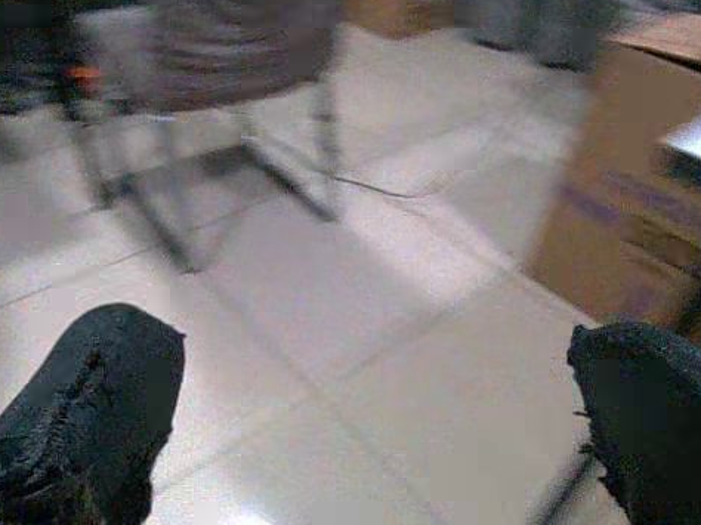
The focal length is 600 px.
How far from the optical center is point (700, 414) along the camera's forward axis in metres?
0.07

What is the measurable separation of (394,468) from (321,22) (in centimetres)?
77.2

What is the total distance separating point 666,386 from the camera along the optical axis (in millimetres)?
81

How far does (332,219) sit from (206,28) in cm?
56.9

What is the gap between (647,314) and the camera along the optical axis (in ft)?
3.72

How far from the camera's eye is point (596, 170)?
3.570ft

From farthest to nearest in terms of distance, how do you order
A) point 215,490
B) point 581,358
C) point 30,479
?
point 215,490
point 581,358
point 30,479

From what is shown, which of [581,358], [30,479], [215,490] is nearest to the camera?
[30,479]

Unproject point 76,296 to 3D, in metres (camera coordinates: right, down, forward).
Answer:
(-0.554, 0.069, 1.203)

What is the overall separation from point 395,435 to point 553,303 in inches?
18.52

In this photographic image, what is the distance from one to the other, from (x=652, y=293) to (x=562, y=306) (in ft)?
0.61

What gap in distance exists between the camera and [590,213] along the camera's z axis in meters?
1.14

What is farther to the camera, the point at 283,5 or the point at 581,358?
the point at 283,5

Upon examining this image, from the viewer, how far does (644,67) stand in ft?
3.17

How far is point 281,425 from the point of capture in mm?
1004

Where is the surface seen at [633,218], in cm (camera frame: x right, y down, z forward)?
(49.7, -7.7, 107.5)

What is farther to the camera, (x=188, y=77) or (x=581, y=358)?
(x=188, y=77)

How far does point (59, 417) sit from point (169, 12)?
979 millimetres

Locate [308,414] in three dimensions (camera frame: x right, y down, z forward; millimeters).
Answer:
(-72, 260, 1022)

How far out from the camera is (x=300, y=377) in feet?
3.54

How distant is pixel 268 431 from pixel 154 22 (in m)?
0.68

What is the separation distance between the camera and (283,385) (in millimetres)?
1063
